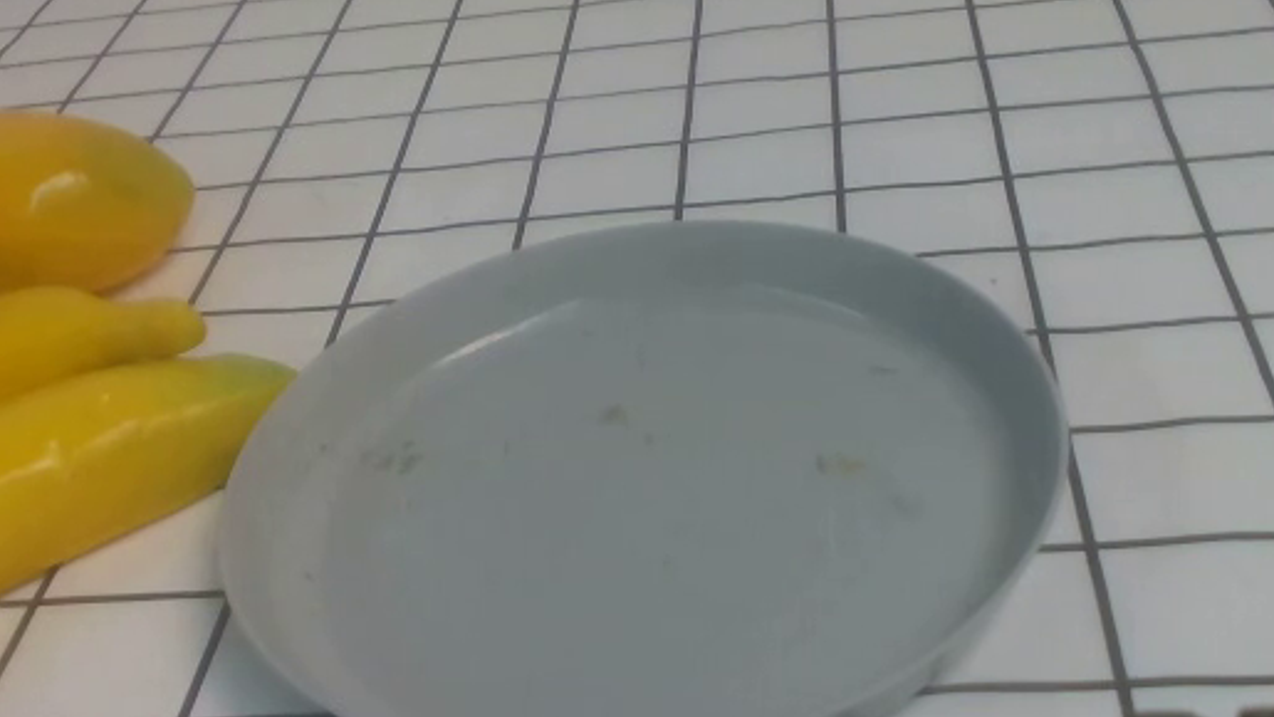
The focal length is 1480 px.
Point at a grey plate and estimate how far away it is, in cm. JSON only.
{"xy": [641, 483], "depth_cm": 34.6}
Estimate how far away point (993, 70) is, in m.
0.48
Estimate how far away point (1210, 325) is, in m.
0.37
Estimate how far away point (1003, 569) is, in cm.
30.3
